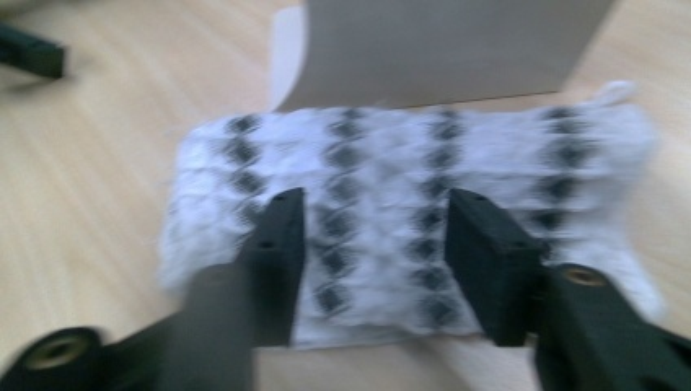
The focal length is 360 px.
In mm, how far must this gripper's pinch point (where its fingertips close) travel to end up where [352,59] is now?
64

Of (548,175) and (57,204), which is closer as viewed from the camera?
(548,175)

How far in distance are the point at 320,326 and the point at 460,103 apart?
12.0 centimetres

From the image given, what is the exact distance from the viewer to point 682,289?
12.0 centimetres

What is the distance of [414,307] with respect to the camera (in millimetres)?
94

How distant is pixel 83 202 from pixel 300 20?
0.466 feet

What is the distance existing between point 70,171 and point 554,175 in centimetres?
20.0

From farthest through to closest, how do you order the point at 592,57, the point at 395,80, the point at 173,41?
the point at 173,41
the point at 592,57
the point at 395,80

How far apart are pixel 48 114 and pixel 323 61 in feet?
0.509

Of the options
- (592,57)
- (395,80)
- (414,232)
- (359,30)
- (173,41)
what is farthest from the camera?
(173,41)

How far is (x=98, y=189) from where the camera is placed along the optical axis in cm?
15.9

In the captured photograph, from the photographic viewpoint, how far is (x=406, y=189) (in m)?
0.105

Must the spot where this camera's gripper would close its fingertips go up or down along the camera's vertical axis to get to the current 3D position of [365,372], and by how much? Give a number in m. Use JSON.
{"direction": "down", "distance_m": 0.052}

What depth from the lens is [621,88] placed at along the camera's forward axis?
0.160 m

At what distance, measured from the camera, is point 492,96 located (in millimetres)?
162

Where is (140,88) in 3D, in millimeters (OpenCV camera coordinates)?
(-108, -56, 187)

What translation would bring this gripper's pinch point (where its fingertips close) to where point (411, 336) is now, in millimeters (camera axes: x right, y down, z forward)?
(13, 40, 4)

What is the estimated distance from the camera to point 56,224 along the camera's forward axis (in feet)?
0.500

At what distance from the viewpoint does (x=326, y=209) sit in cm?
10.1

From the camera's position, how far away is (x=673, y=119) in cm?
15.0

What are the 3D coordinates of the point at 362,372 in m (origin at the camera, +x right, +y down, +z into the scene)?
(0.006, 0.058, 0.116)

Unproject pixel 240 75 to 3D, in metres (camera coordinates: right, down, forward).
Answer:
(-0.054, -0.062, 0.184)

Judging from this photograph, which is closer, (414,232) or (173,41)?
(414,232)

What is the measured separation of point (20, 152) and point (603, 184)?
24.7cm

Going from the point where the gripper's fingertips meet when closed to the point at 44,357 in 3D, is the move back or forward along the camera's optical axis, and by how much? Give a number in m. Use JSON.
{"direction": "back", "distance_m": 0.060}

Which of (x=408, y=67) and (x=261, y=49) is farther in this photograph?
(x=261, y=49)

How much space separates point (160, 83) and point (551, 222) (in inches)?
7.53
